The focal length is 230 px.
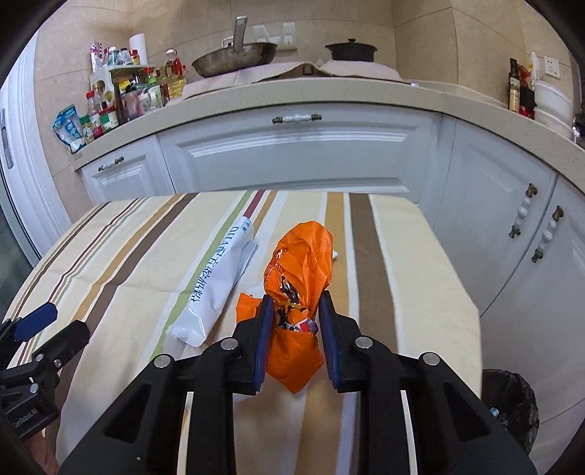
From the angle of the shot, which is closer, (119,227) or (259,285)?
(259,285)

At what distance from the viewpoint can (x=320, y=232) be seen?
12.7 cm

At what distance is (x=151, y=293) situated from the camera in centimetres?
19.4

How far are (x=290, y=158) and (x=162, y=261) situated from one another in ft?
1.410

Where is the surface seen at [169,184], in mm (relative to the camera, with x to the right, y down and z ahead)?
(-380, -184, 583)

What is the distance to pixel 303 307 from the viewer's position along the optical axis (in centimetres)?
10.9

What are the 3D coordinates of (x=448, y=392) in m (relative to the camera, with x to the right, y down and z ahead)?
(0.049, 0.047, 0.047)

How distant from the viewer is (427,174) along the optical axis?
0.583m

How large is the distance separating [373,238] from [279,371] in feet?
0.591

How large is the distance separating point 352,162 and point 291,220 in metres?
0.383

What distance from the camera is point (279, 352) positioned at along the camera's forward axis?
0.101m

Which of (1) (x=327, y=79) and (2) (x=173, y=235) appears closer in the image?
(2) (x=173, y=235)

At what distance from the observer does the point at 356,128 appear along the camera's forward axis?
1.655ft

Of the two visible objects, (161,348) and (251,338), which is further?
(161,348)

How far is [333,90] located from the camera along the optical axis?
427 millimetres

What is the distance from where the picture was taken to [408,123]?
0.485m

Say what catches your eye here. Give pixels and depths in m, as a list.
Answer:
- crinkled orange wrapper [303,256]: 0.122 m

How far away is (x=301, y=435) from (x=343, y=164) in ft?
1.929
